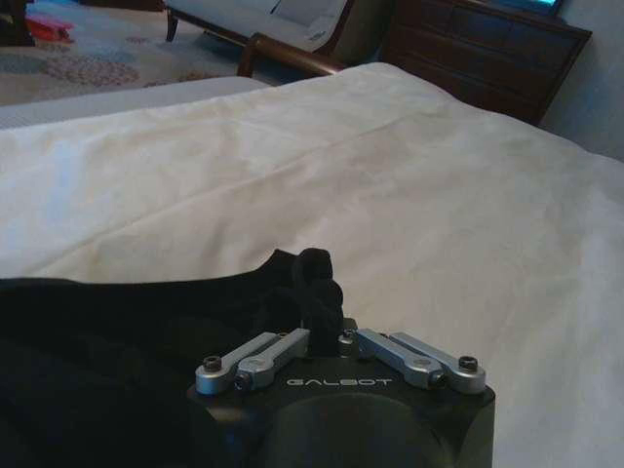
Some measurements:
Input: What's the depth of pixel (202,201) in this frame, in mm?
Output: About 400 mm from the camera.
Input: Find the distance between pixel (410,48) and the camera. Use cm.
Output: Maybe 254.9 cm.
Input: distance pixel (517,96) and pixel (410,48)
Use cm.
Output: 75.0 cm
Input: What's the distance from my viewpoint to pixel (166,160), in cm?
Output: That's 47.2 cm.
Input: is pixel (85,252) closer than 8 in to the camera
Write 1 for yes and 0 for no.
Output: 0
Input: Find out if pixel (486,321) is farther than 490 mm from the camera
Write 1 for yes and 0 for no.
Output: 0
